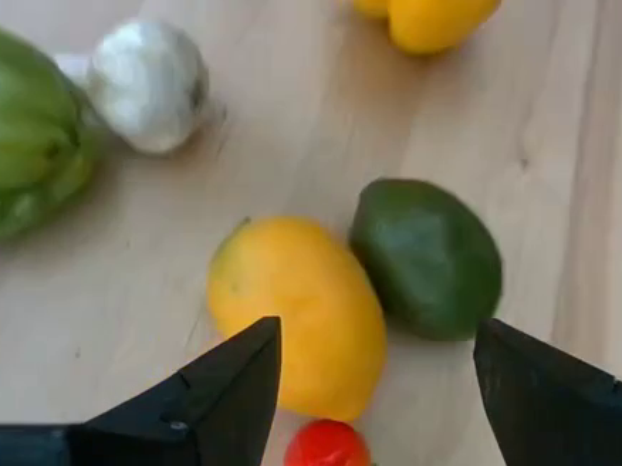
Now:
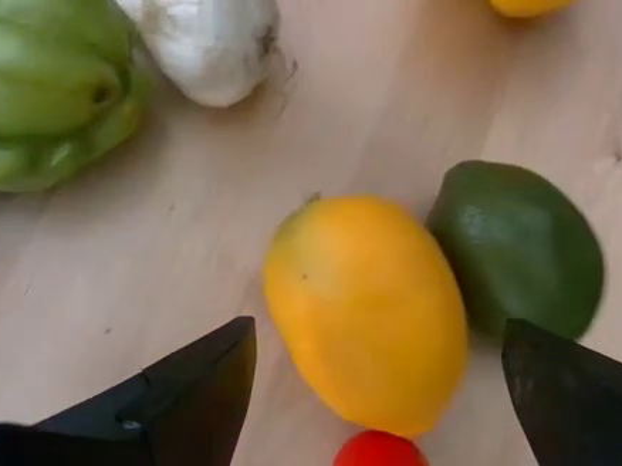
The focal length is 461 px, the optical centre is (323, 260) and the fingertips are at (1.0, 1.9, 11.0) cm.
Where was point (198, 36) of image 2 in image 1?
[136, 98]
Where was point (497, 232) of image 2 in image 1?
[403, 238]
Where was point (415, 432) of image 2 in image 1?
[350, 416]
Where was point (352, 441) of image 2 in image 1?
[301, 429]
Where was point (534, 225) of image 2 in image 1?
[434, 229]
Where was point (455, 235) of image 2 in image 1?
[371, 243]
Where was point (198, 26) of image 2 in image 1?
[135, 90]
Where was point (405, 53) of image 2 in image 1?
[326, 94]
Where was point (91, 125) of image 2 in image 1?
[48, 179]
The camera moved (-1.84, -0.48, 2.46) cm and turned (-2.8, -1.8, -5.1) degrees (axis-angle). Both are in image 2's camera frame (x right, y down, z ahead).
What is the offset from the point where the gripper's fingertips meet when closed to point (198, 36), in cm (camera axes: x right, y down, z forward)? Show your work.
In image 1: (136, 98)
Lens distortion: small
Without the rotation = (136, 98) rotated by (2.8, 1.8, 5.1) degrees = (165, 59)
Disparity in x = 165 - 198 = -33 px
Pixels from centre = 165 - 323 = -158 px
Depth = (focal length × move right - pixels from centre × move ahead) / disparity = (461 × (-1.84) - (-158) × 2.46) / (-33) = (-848.24 - (-388.68)) / (-33) = -459.56 / (-33) = 13.9 cm
Right of the camera = (x - centre x) × depth / focal length = (198 - 323) × 13.9 / 461 = -3.8 cm
Down from the camera = (y - centre y) × depth / focal length = (36 - 260) × 13.9 / 461 = -6.8 cm
Offset = (right, down, depth) - fingertips = (-3.8, -6.8, 13.9) - (1.0, 1.9, 11.0) = (-4.8, -8.7, 2.9) cm
Between the fingers? no
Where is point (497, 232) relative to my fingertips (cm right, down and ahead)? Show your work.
In image 1: (403, 238)
Lens distortion: small
Without the rotation = (403, 238) rotated by (2.8, 1.8, 5.1) degrees = (421, 223)
Disparity in x = 421 - 497 = -76 px
Pixels from centre = 421 - 323 = 98 px
Depth = (focal length × move right - pixels from centre × move ahead) / disparity = (461 × (-1.84) - 98 × 2.46) / (-76) = (-848.24 - 241.08) / (-76) = -1089.32 / (-76) = 14.3 cm
Right of the camera = (x - centre x) × depth / focal length = (497 - 323) × 14.3 / 461 = 5.4 cm
Down from the camera = (y - centre y) × depth / focal length = (232 - 260) × 14.3 / 461 = -0.9 cm
Offset = (right, down, depth) - fingertips = (5.4, -0.9, 14.3) - (1.0, 1.9, 11.0) = (4.4, -2.8, 3.3) cm
Between the fingers? no
